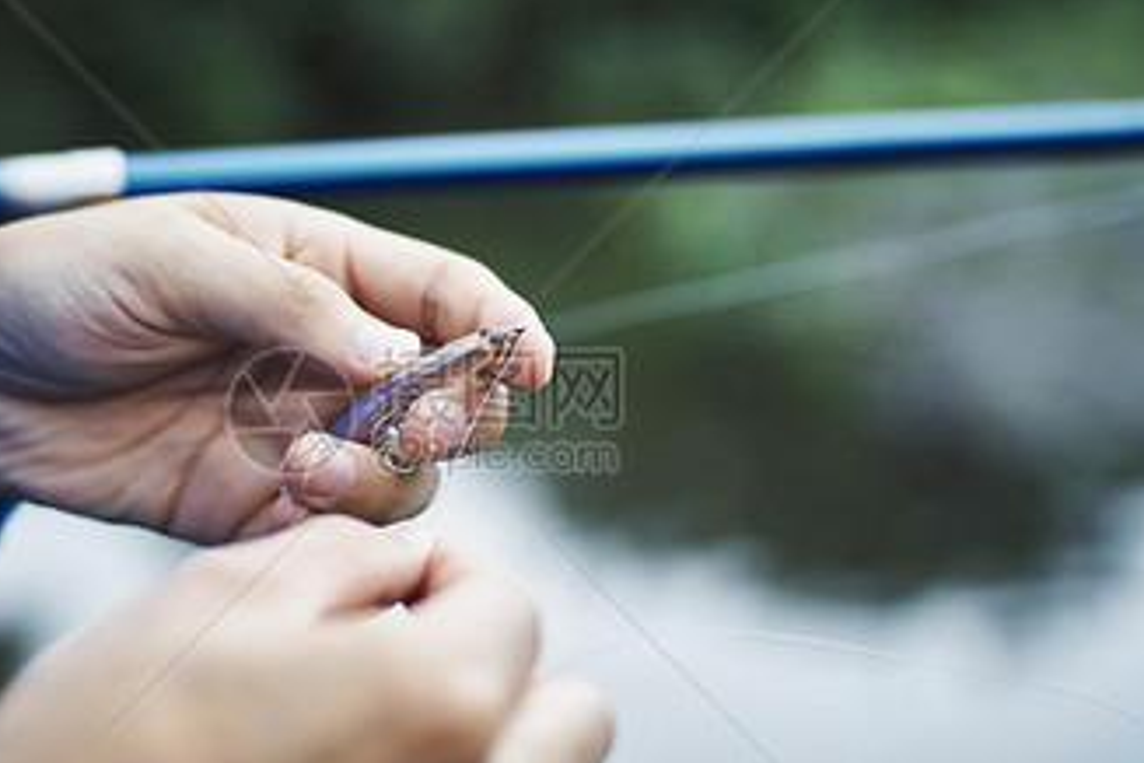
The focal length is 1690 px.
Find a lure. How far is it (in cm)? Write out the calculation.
Location: (421, 383)
Opposite edges: (337, 439), (523, 330)
Span in the image = sqrt((523 - 337)^2 + (439 - 330)^2) = 216 px
Actual span: about 7.0 cm
Depth = focal length * actual span / span in the image = 1690 * 7.0 / 216 = 54.8 cm
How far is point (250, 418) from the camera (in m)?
0.626
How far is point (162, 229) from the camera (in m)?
0.596
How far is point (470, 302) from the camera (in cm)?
58.2
